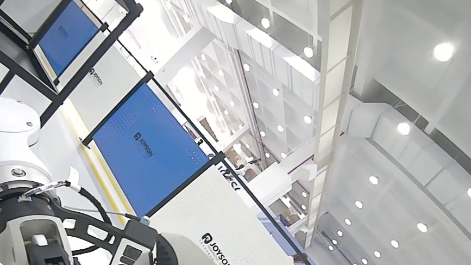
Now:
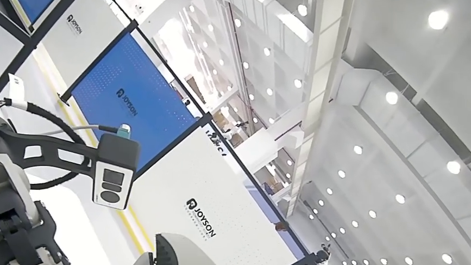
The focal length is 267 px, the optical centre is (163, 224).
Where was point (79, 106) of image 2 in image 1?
[99, 149]
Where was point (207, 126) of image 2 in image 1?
[220, 164]
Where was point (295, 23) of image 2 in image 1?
[302, 64]
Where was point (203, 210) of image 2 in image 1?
[218, 245]
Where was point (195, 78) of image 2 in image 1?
[208, 118]
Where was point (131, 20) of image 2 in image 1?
[147, 72]
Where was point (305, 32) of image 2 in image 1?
[312, 72]
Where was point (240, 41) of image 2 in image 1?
[249, 84]
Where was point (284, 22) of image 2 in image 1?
[291, 64]
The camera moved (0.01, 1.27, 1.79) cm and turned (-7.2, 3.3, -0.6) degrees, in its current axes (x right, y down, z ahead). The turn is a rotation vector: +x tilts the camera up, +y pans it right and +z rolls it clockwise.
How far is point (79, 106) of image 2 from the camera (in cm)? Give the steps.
Match in image 1: (99, 149)
Lens distortion: small
Corrected for the turn = (99, 149) rotated by (7.2, -3.3, 0.6) degrees = (80, 109)
Shift in y = 109 - 106 = 3 px, too small to triangulate
Depth by eye: about 206.7 cm
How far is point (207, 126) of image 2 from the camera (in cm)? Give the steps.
Match in image 1: (220, 164)
Lens distortion: small
Corrected for the turn = (220, 164) rotated by (7.2, -3.3, 0.6) degrees = (207, 129)
Shift in y = 129 - 126 = 3 px, too small to triangulate
Depth by eye: about 177.8 cm
